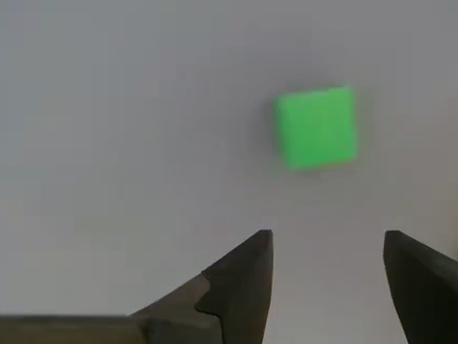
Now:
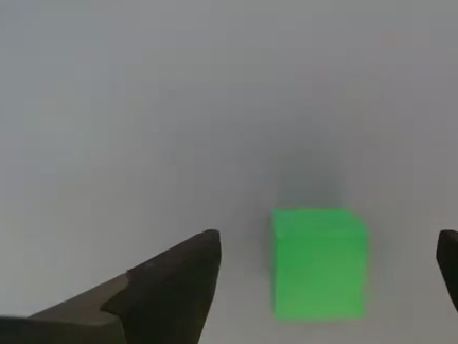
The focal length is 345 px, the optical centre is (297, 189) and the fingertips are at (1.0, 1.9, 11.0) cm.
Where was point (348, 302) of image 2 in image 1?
[345, 149]
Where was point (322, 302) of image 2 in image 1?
[326, 152]
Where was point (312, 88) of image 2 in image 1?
out of view
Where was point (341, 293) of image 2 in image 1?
[339, 143]
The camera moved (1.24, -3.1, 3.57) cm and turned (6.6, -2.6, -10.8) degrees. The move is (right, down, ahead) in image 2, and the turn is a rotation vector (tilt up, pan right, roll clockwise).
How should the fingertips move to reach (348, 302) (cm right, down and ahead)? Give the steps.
Same point in image 1: (345, 149)
Lens distortion: small
With the camera's turn undone = (345, 149) rotated by (-6.6, 2.6, 10.8) degrees = (364, 200)
Parallax in y = 200 - 302 = -102 px
Pixels from centre = 200 - 189 = 11 px
Depth = (focal length * move down - pixels from centre * move ahead) / parallax = (345 * (-3.1) - 11 * 3.57) / (-102) = (-1069.5 - 39.27) / (-102) = -1108.77 / (-102) = 10.9 cm
Right of the camera = (x - centre x) * depth / focal length = (348 - 297) * 10.9 / 345 = 1.6 cm
Down from the camera = (y - centre y) * depth / focal length = (302 - 189) * 10.9 / 345 = 3.6 cm
From the fingertips = (right, down, depth) - fingertips = (1.6, 3.6, 10.9) - (1.0, 1.9, 11.0) = (0.6, 1.7, -0.1) cm
Between the fingers? maybe
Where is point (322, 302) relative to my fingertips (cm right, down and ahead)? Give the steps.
Same point in image 1: (326, 152)
Lens distortion: small
With the camera's turn undone = (326, 152) rotated by (-6.6, 2.6, 10.8) degrees = (344, 199)
Parallax in y = 199 - 302 = -103 px
Pixels from centre = 199 - 189 = 10 px
Depth = (focal length * move down - pixels from centre * move ahead) / parallax = (345 * (-3.1) - 10 * 3.57) / (-103) = (-1069.5 - 35.7) / (-103) = -1105.2 / (-103) = 10.7 cm
Right of the camera = (x - centre x) * depth / focal length = (322 - 297) * 10.7 / 345 = 0.8 cm
Down from the camera = (y - centre y) * depth / focal length = (302 - 189) * 10.7 / 345 = 3.5 cm
From the fingertips = (right, down, depth) - fingertips = (0.8, 3.5, 10.7) - (1.0, 1.9, 11.0) = (-0.2, 1.6, -0.3) cm
Between the fingers? maybe
